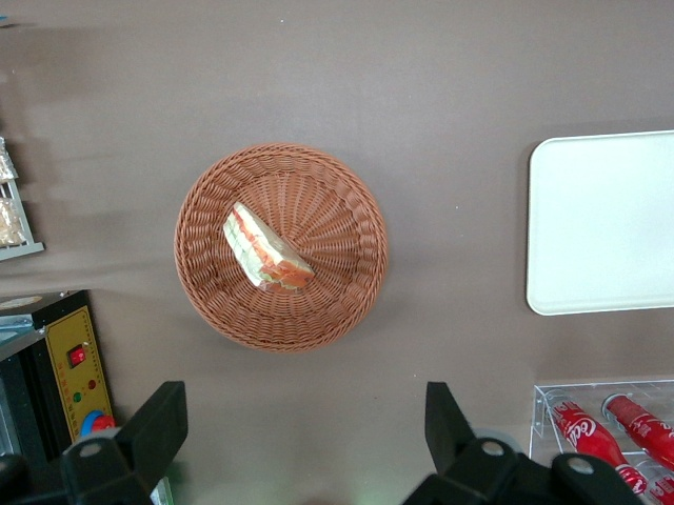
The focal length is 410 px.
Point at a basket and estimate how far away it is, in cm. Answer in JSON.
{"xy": [302, 192], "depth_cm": 58.8}
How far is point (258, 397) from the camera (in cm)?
66.6
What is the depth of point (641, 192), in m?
0.595
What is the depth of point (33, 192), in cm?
60.0
